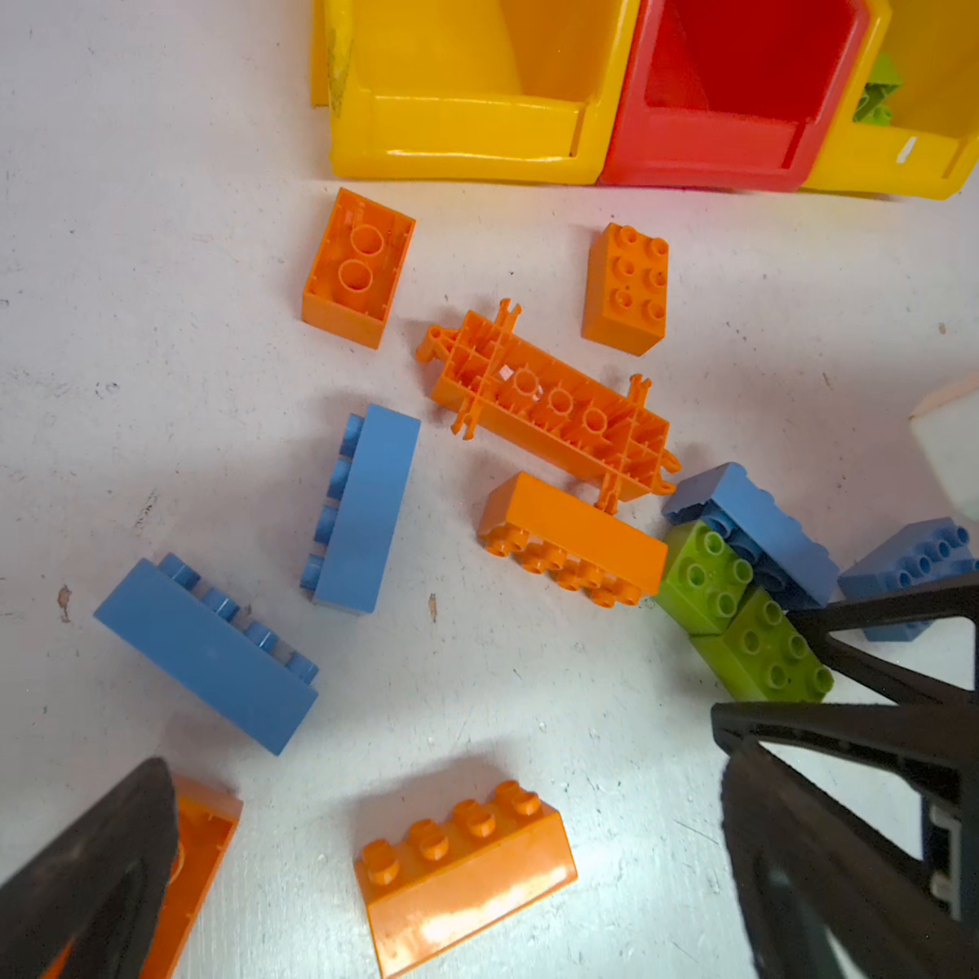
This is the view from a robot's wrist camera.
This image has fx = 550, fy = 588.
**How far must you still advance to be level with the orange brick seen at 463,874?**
1.4 in from the fingertips.

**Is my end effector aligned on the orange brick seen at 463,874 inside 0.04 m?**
nope

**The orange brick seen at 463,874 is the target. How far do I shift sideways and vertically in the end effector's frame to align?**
Go 0.3 in to the right and 3.2 in down.

